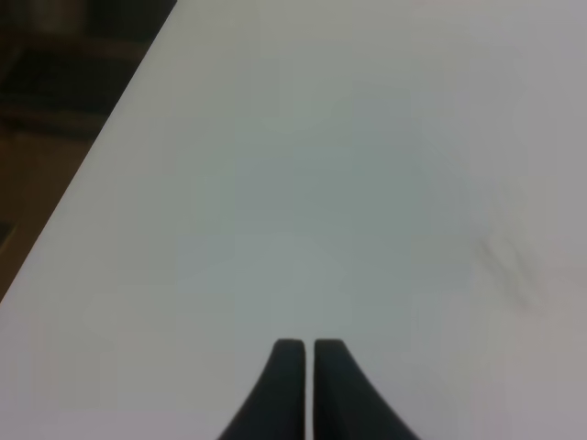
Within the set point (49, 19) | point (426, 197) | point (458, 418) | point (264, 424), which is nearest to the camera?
point (264, 424)

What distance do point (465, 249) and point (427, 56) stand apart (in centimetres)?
20.2

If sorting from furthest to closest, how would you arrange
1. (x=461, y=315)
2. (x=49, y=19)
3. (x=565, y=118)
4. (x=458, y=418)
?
(x=49, y=19) → (x=565, y=118) → (x=461, y=315) → (x=458, y=418)

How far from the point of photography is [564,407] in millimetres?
350

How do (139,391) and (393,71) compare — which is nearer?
(139,391)

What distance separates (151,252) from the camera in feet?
1.346

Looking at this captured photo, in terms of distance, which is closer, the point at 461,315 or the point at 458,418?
the point at 458,418

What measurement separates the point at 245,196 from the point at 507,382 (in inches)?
8.95

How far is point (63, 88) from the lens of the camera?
4.744ft

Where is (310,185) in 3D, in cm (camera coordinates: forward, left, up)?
(44.0, -0.9, 3.0)

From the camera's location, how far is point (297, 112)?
48.0cm

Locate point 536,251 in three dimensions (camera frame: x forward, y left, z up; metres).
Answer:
(0.407, -0.172, -0.021)

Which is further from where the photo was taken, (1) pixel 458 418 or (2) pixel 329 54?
(2) pixel 329 54

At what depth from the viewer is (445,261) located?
1.324 ft

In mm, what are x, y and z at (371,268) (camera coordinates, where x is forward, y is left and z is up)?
(402, -52, -32)

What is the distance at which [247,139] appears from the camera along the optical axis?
1.525ft

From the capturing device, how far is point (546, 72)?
500 mm

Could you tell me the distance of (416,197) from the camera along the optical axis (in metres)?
0.433

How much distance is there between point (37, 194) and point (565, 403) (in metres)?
1.341

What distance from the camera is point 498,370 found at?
36.2cm

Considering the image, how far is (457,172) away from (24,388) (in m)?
0.346

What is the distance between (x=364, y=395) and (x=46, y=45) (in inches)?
63.96

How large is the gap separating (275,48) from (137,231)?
22.2 centimetres
